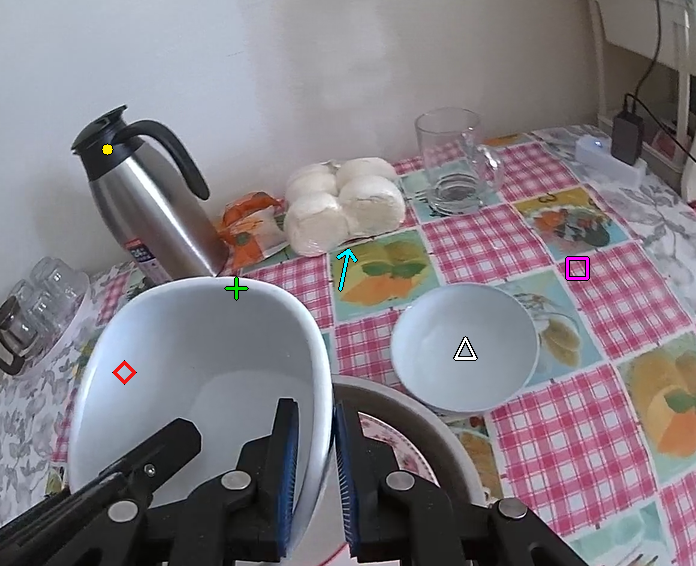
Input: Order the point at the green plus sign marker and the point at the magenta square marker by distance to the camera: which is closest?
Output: The point at the green plus sign marker.
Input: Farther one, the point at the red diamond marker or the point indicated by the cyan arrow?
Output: The point indicated by the cyan arrow is deeper.
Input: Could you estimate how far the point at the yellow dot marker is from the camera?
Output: Its depth is about 35.5 cm.
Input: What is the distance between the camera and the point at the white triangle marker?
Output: About 28.9 cm from the camera.
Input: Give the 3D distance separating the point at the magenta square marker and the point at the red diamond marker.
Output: They're about 40.2 cm apart.
